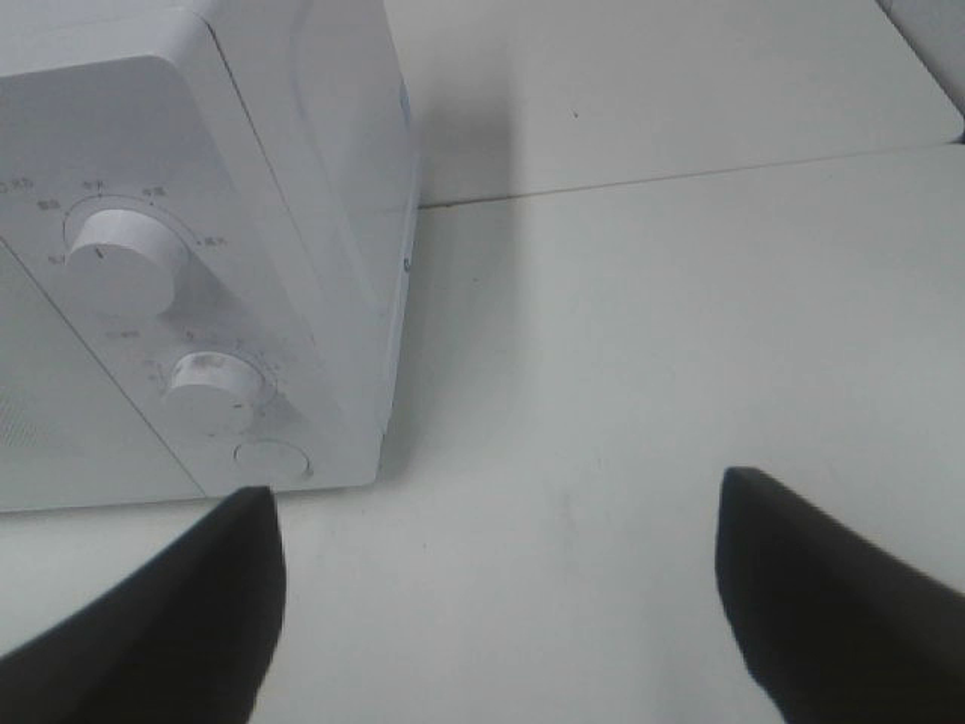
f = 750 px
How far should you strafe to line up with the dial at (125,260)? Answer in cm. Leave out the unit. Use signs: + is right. -12.1
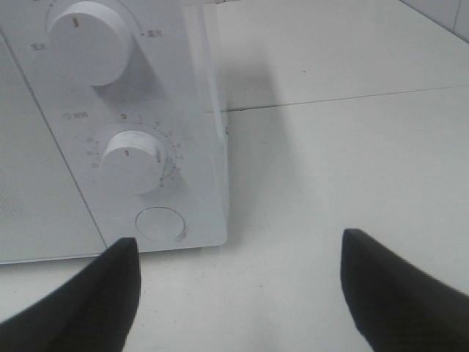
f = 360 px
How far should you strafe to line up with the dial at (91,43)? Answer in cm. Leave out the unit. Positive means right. -7.2
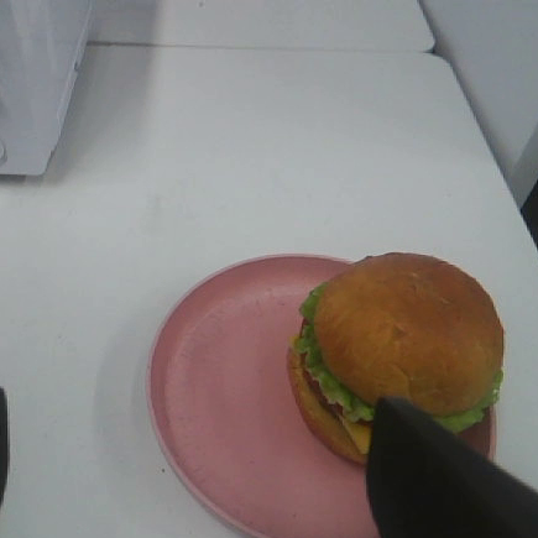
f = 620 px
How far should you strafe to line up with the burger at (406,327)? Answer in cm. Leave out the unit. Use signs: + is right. 9.7
